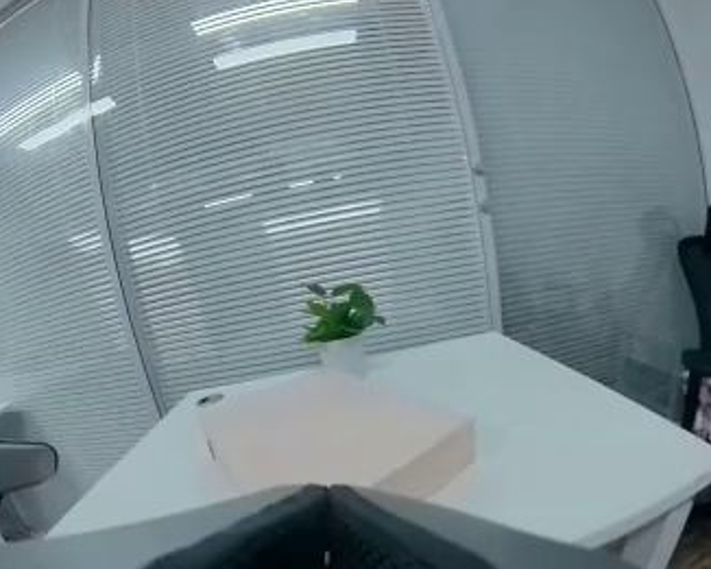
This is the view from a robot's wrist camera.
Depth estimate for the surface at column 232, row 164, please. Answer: 89.0 cm.
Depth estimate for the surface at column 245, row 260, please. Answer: 91.1 cm.
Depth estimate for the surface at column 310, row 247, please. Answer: 91.9 cm.
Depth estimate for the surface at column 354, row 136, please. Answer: 90.6 cm.
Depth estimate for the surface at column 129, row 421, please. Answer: 91.1 cm.
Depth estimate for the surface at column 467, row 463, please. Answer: 33.6 cm.
